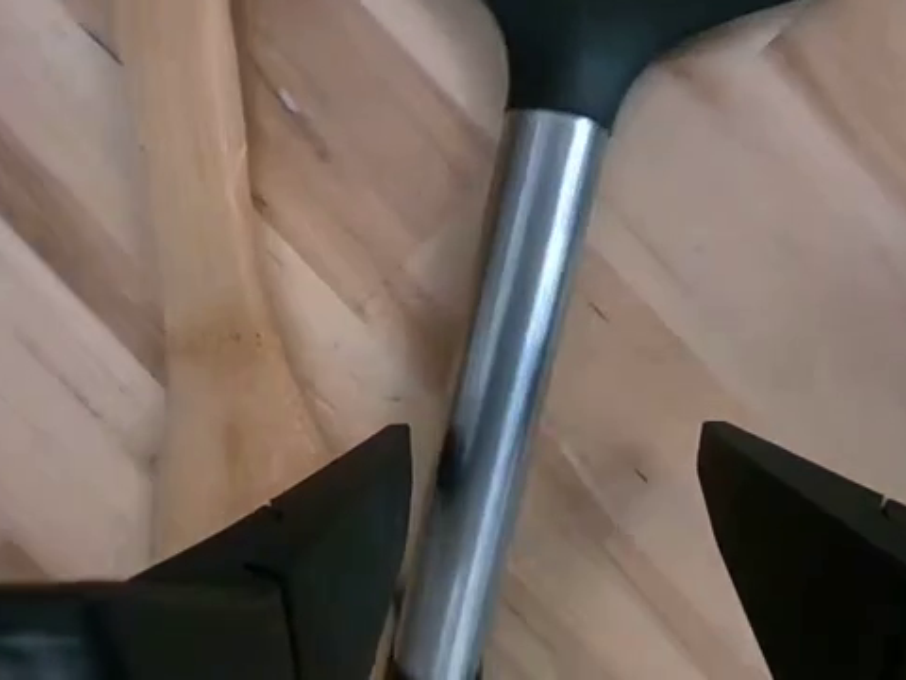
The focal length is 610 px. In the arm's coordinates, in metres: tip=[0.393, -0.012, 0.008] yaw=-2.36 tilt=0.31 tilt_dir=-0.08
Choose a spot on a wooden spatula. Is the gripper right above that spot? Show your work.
Wooden spatula: at (242, 444)
Where the gripper would land: (575, 420)
Offset right in the image ≈ -0.068 m
Offset up in the image ≈ -0.006 m
Image right, in the arm's axes = (cos(yaw), sin(yaw)) = (cos(-2.36), sin(-2.36)) = (-0.710, -0.704)
Image up, in the arm's axes = (-sin(yaw), cos(yaw)) = (0.704, -0.710)
Move = offset right * image right + offset up * image up = -0.068 * (-0.710, -0.704) + (-0.006) * (0.704, -0.710) = (0.044, 0.052) m
Goal = tip + move = (0.393, -0.012) + (0.044, 0.052) = (0.437, 0.040) m
Length of the move = sqrt(0.044^2 + 0.052^2) = 0.068 m
Lined up (within 0.02 m)? 0.068 >= 0.02, so no
